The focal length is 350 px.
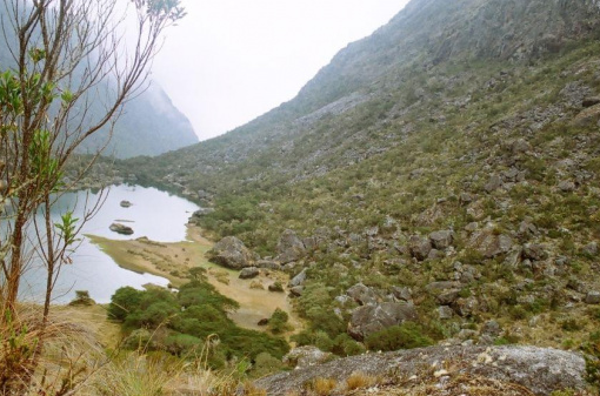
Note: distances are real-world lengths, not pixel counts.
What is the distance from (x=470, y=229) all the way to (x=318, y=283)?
7533mm

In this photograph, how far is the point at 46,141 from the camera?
2.80 metres

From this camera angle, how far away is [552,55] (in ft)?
97.2

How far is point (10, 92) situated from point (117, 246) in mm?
24525

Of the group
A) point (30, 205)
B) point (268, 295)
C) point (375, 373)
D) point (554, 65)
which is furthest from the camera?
point (554, 65)

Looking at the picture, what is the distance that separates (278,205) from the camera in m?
32.8

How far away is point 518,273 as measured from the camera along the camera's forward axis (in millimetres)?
14014

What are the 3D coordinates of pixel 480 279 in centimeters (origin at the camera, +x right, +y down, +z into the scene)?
(682, 306, 1420)

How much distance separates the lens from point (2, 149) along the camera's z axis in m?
3.04

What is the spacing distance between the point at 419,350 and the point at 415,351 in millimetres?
66

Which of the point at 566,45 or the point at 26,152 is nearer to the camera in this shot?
the point at 26,152

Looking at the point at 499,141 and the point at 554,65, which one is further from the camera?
the point at 554,65

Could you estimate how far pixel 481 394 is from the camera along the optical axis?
365 centimetres

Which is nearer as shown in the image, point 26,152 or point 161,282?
point 26,152

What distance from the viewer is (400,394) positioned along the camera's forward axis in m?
3.99

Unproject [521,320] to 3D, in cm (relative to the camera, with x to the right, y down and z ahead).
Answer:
(688, 380, 1181)

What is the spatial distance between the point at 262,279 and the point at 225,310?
5.53 meters

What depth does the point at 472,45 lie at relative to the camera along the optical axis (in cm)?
4142

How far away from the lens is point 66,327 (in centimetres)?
295

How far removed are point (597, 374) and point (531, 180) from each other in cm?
1722

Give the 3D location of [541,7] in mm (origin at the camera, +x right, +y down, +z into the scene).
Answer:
(22565, -17938, 34316)

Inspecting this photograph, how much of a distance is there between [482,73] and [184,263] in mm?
32388

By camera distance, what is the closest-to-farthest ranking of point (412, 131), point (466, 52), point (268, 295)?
point (268, 295), point (412, 131), point (466, 52)
